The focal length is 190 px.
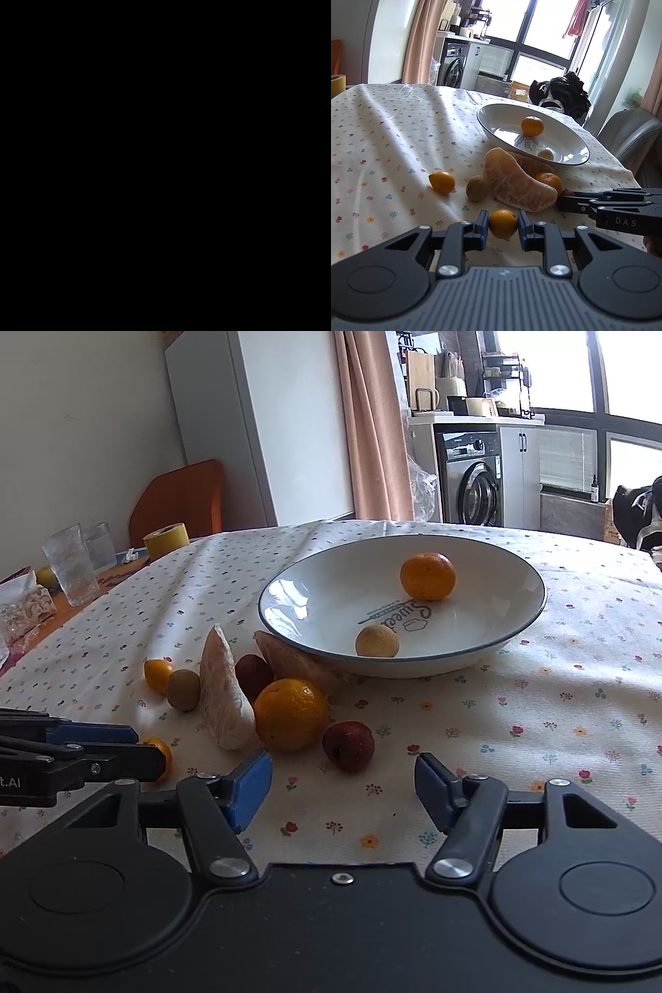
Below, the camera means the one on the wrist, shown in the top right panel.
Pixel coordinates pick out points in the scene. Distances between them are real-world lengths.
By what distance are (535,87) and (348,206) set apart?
1297mm

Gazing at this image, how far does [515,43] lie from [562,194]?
2.850 metres

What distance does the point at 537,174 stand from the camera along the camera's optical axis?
0.231 metres

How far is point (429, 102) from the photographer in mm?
397

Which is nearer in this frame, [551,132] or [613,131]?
[551,132]

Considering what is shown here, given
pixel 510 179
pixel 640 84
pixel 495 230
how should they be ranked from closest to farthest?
pixel 495 230 → pixel 510 179 → pixel 640 84

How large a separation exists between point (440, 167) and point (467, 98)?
0.297 m

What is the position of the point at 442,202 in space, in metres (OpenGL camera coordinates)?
(-0.056, -0.038, -0.188)

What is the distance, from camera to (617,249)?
0.217 feet

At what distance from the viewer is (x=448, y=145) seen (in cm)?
27.3

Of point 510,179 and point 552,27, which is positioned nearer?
point 510,179

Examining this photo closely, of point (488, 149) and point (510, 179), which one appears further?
point (488, 149)

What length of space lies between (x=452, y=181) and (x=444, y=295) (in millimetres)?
160

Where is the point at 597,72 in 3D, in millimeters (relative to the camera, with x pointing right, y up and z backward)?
(880, 823, -1343)

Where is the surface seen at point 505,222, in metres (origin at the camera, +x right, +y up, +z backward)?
(0.006, -0.039, -0.127)

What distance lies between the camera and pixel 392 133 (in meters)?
0.244

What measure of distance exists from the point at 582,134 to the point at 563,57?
248.0 cm

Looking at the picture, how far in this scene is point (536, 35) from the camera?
2253 mm

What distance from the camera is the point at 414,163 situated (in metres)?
0.220

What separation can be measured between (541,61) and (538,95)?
66.58 inches

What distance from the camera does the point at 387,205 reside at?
6.56 inches

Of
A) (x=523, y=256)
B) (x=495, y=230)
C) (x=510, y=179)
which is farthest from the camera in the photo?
(x=510, y=179)

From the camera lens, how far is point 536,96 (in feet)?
4.104
